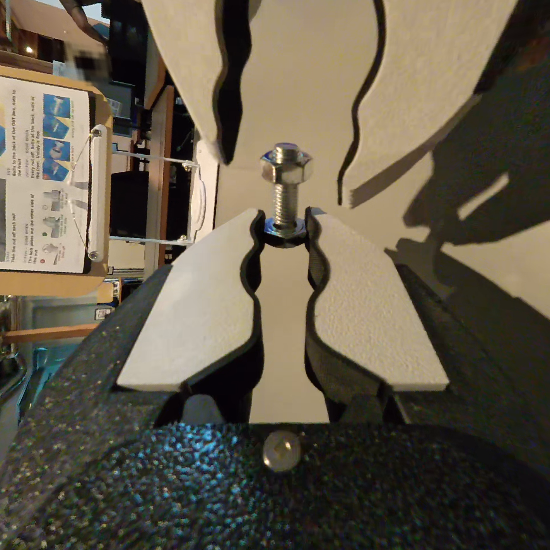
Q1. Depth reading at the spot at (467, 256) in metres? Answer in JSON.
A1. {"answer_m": 0.133}

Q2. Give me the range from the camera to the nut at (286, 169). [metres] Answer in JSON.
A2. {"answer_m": 0.101}

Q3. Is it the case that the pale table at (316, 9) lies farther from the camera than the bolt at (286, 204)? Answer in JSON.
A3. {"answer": true}

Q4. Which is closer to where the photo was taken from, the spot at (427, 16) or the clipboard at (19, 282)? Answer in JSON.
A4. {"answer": "spot at (427, 16)"}

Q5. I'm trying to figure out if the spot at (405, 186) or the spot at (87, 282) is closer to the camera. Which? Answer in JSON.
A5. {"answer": "spot at (405, 186)"}

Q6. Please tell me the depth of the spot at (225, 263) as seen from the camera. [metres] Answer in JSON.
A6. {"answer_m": 0.097}

